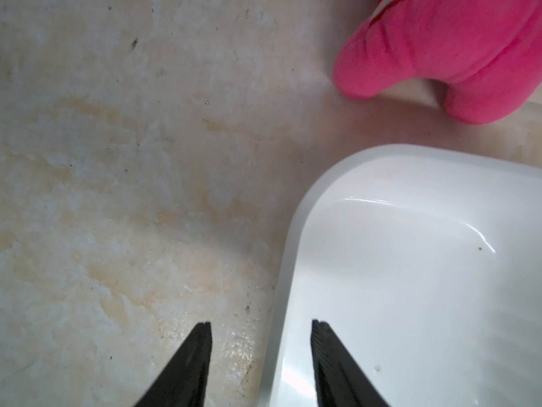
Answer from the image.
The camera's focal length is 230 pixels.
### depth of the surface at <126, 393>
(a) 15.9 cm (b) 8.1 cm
a

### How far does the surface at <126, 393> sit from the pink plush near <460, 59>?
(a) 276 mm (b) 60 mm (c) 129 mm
a

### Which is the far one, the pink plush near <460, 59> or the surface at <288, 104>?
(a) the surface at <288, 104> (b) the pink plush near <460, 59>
a

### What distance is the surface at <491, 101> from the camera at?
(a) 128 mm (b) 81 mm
a

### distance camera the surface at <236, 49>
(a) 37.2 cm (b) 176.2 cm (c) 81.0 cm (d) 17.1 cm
d

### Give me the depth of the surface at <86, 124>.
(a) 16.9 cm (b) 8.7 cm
a

